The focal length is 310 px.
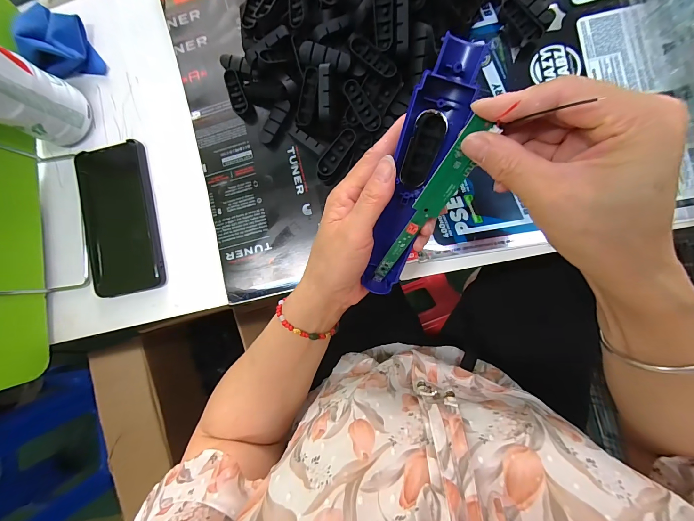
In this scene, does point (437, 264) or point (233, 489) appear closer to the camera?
point (233, 489)

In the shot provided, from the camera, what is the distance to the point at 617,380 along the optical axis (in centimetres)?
23.7

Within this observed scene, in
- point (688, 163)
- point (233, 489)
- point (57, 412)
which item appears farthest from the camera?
point (57, 412)

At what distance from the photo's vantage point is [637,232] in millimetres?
144

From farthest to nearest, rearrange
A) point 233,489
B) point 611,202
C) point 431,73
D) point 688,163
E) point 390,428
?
point 688,163, point 233,489, point 390,428, point 431,73, point 611,202

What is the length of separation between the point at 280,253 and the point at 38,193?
0.281 metres

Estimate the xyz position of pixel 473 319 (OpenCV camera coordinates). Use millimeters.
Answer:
(197, 91, 476)

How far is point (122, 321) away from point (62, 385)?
3.551 ft

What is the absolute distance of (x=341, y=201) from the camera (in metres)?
0.222

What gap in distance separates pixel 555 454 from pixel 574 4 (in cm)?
37.4

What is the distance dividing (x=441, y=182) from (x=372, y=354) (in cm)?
24.9

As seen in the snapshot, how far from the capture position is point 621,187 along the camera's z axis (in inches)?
5.55

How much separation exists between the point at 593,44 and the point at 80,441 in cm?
174.7

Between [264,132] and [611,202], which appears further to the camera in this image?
[264,132]

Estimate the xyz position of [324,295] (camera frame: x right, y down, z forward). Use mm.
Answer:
(-17, 26, 228)

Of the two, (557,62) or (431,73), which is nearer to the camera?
(431,73)

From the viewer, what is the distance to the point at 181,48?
0.326m

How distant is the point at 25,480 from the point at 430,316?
4.900 ft

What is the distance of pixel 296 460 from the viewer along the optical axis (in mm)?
203

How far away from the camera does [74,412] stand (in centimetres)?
111.2

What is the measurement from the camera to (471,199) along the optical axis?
11.12 inches

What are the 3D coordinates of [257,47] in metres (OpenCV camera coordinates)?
(-0.083, -0.199, 0.286)

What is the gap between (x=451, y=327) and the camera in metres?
0.497
